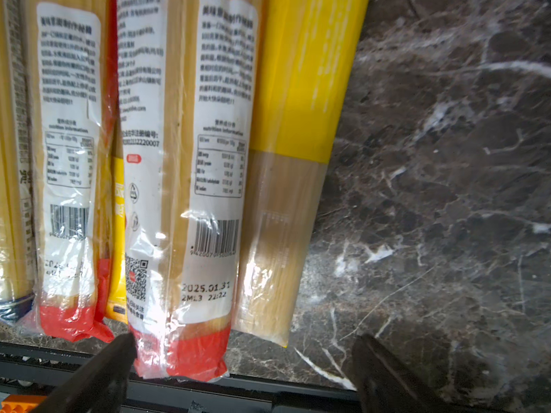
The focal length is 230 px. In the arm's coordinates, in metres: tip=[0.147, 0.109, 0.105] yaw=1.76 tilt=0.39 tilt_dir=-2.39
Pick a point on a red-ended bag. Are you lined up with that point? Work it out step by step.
Red-ended bag: at (179, 179)
Spot straight below the gripper: (261, 277)
Error right in the image ~ -0.042 m
Error up in the image ~ 0.063 m
Image right, in the arm's axes = (cos(yaw), sin(yaw)) = (cos(1.76), sin(1.76)) = (-0.188, 0.982)
Image up, in the arm's axes = (-sin(yaw), cos(yaw)) = (-0.982, -0.188)
Move = error right * image right + error up * image up = -0.042 * (-0.188, 0.982) + 0.063 * (-0.982, -0.188) = (-0.054, -0.053) m
New position = tip + move = (0.147, 0.109) + (-0.054, -0.053) = (0.093, 0.056) m
Length of the move = sqrt((-0.054)**2 + (-0.053)**2) = 0.076 m
Lined up (within 0.02 m)? 0.076 >= 0.02, so no
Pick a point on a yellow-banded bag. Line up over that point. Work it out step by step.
Yellow-banded bag: at (301, 89)
Spot straight below the gripper: (261, 277)
Error right in the image ~ 0.023 m
Error up in the image ~ 0.112 m
Image right, in the arm's axes = (cos(yaw), sin(yaw)) = (cos(1.76), sin(1.76)) = (-0.188, 0.982)
Image up, in the arm's axes = (-sin(yaw), cos(yaw)) = (-0.982, -0.188)
Move = error right * image right + error up * image up = 0.023 * (-0.188, 0.982) + 0.112 * (-0.982, -0.188) = (-0.114, 0.002) m
New position = tip + move = (0.147, 0.109) + (-0.114, 0.002) = (0.033, 0.111) m
Length of the move = sqrt((-0.114)**2 + 0.002**2) = 0.114 m
Already lined up (within 0.02 m)? 0.114 >= 0.02, so no
